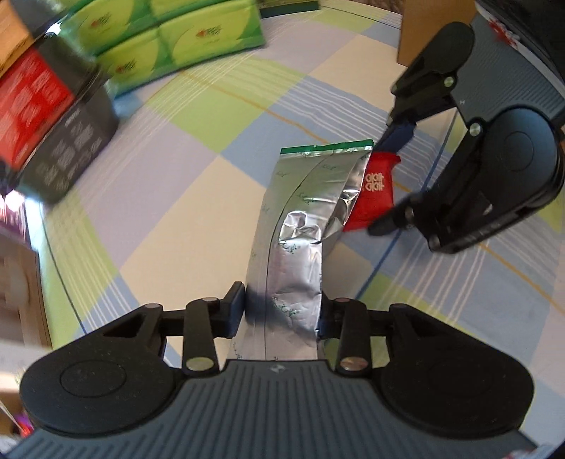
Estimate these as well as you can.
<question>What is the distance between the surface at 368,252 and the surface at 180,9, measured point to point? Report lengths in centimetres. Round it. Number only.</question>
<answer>35</answer>
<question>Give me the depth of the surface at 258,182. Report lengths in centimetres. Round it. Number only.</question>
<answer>22</answer>
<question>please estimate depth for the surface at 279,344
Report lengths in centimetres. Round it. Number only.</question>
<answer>10</answer>
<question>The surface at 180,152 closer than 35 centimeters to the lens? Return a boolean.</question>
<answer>True</answer>
